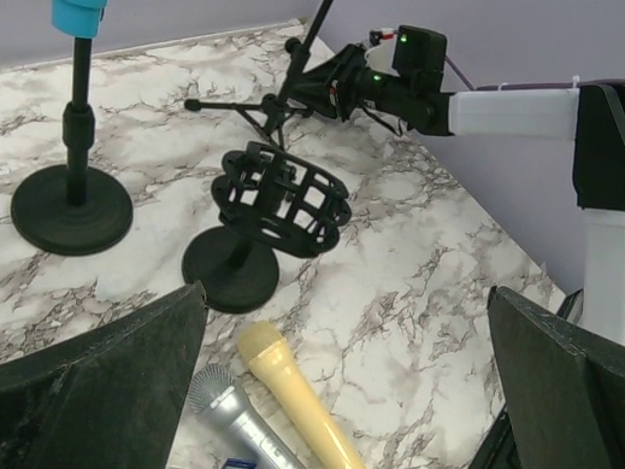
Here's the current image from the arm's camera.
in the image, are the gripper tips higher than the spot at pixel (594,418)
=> yes
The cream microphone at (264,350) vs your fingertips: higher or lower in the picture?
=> lower
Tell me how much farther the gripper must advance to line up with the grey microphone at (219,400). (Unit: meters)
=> 0.077
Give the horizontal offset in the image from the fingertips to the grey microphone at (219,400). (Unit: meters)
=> left 0.124
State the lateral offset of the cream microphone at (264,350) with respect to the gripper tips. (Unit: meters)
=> left 0.093
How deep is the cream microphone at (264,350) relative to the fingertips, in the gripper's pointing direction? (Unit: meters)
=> 0.132
